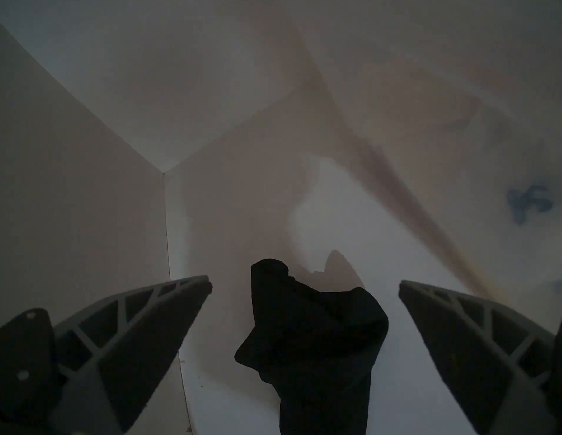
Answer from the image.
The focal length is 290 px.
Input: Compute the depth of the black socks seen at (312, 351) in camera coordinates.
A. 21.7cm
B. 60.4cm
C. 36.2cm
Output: A.
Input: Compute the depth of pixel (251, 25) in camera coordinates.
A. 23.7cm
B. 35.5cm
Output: B.
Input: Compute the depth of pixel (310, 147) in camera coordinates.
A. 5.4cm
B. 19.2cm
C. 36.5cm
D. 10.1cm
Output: C.
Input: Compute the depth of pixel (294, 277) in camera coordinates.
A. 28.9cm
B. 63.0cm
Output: A.
